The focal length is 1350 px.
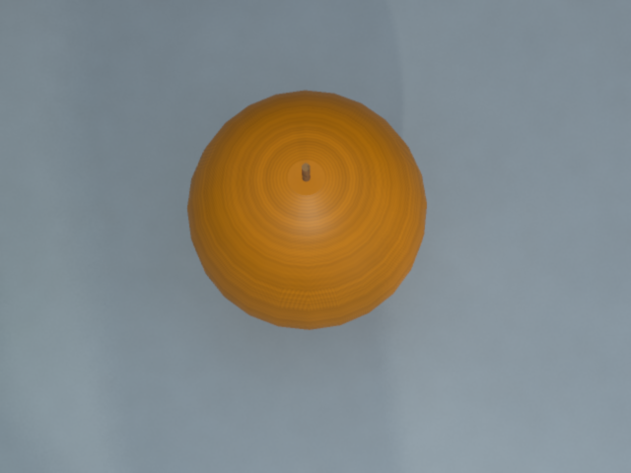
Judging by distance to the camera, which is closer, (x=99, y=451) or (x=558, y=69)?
(x=99, y=451)

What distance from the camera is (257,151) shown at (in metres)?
0.409

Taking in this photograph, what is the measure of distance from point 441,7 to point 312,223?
13.1 cm

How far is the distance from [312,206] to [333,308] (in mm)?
35

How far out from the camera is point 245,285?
415 mm

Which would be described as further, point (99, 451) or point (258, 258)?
point (99, 451)

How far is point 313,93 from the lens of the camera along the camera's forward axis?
1.410 feet

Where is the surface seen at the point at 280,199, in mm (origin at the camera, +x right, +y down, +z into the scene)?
(-10, -11, 403)

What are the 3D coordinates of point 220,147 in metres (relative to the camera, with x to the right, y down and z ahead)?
(-0.030, -0.028, 0.419)

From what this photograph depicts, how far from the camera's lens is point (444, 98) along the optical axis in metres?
0.486

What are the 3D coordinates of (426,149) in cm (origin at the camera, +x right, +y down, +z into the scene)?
(4.0, -3.1, 48.1)

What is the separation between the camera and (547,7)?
1.624 feet

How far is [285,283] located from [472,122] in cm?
11.4

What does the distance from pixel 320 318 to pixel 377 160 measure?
53 mm

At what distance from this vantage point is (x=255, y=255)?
407mm

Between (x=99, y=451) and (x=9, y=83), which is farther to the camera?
(x=9, y=83)

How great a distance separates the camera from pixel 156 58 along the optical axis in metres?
0.490

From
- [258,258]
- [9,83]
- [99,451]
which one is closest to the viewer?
[258,258]

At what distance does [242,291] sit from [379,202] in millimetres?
51

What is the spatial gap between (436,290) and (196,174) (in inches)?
3.84

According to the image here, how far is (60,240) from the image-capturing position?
47.3cm

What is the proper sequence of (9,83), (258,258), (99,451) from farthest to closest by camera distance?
(9,83) > (99,451) > (258,258)

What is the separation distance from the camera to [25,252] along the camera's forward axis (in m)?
0.472
